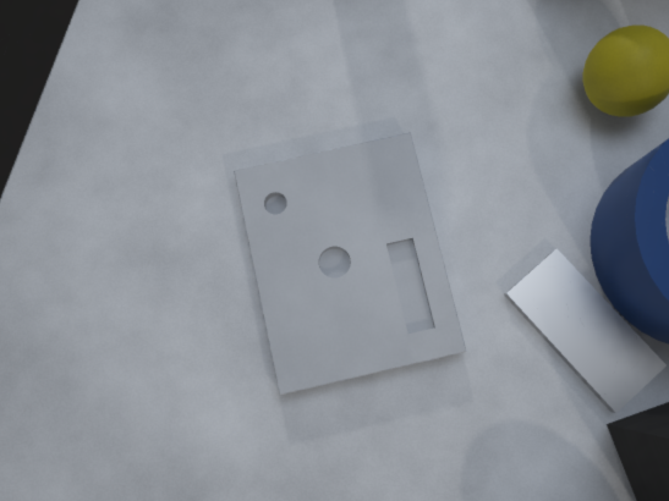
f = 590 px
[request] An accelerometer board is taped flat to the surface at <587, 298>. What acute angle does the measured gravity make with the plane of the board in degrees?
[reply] about 90 degrees
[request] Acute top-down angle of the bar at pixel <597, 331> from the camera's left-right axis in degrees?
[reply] about 49 degrees
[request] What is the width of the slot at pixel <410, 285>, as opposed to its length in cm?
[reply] about 1.3 cm
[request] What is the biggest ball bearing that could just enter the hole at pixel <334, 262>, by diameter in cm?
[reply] about 1.6 cm
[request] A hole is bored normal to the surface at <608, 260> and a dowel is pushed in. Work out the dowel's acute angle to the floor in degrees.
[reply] about 0 degrees
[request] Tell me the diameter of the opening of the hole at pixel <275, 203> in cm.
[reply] about 1.1 cm
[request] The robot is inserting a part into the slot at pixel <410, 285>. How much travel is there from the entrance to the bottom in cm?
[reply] about 0.4 cm
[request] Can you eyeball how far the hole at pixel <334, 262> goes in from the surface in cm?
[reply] about 0.5 cm
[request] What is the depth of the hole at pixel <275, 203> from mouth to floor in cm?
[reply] about 0.6 cm
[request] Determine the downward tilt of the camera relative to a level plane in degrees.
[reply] about 79 degrees
